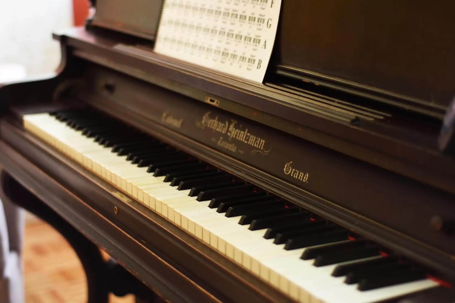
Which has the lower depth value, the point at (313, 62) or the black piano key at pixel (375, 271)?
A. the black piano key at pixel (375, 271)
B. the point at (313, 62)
A
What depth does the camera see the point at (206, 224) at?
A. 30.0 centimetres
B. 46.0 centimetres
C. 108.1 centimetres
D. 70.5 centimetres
C
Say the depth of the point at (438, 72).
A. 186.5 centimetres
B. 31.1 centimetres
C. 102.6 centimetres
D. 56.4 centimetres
C
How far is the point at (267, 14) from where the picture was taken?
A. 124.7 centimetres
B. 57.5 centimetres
A
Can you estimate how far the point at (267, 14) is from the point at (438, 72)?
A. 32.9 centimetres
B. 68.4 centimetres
A
